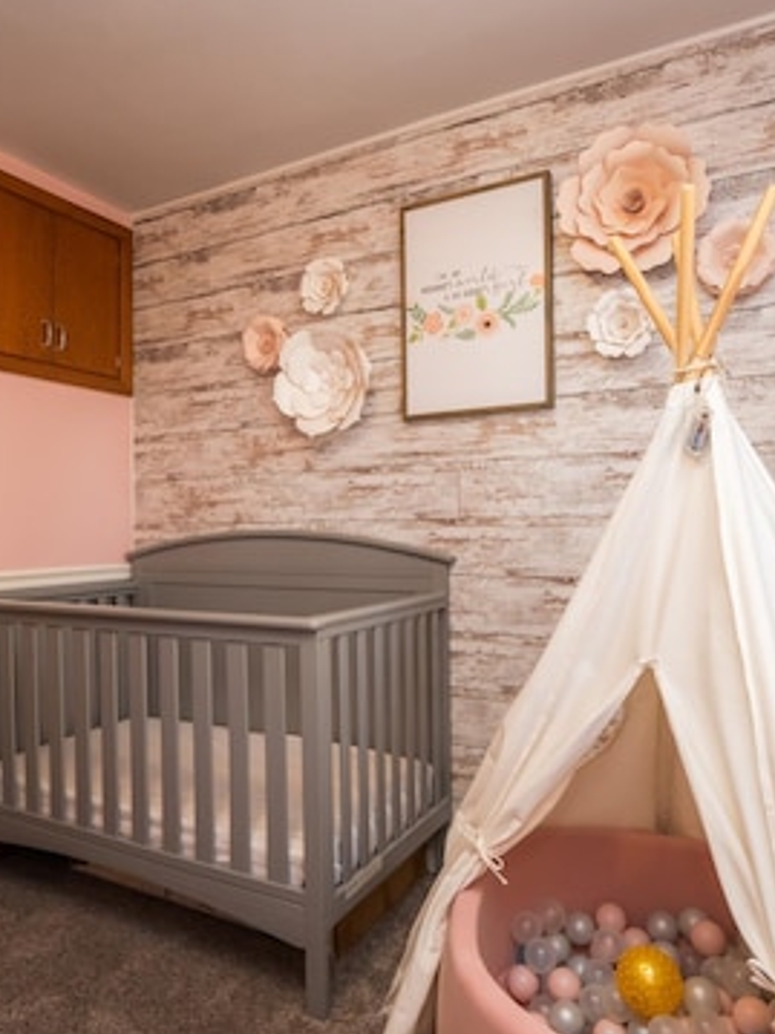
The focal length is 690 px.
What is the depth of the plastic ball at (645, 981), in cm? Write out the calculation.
Edges: (648, 941), (648, 1021)
Real span ~ 15.4 cm
Span in pixels = 1021 - 941 = 80 px
Distance from the camera = focal length * real span / span in pixels = 690 * 15.4 / 80 = 132.8 cm
